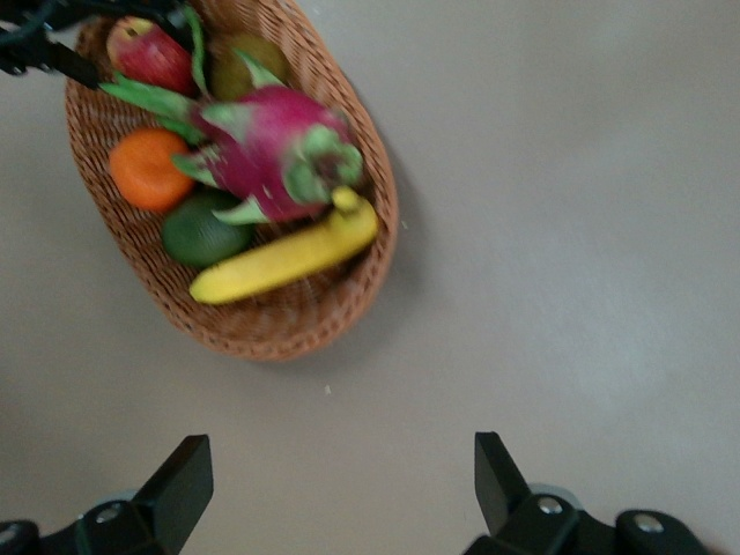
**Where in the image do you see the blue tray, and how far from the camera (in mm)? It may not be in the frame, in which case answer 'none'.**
none

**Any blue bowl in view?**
No.

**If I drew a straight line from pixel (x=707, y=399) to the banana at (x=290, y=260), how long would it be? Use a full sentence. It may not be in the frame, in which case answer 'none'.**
The distance of pixel (x=707, y=399) from the banana at (x=290, y=260) is about 377 millimetres.

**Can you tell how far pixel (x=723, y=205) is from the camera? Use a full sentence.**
From the viewpoint of this photo, pixel (x=723, y=205) is 366 millimetres away.

